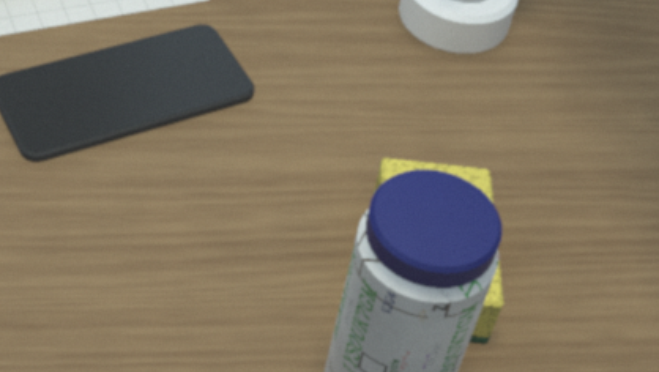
estimated depth of the phone at [119, 92] (cm):
76.1
the jar at [410, 301] observed depth (cm):
53.9
foreground pick, pixel [405, 8] vs pixel [498, 235]:
pixel [498, 235]
distant one of pixel [453, 178], pixel [87, 63]:
pixel [87, 63]
distance camera to pixel [3, 89] (cm):
74.9
distance camera to pixel [27, 141] (cm):
72.3
pixel [79, 79] depth value (cm):
76.4
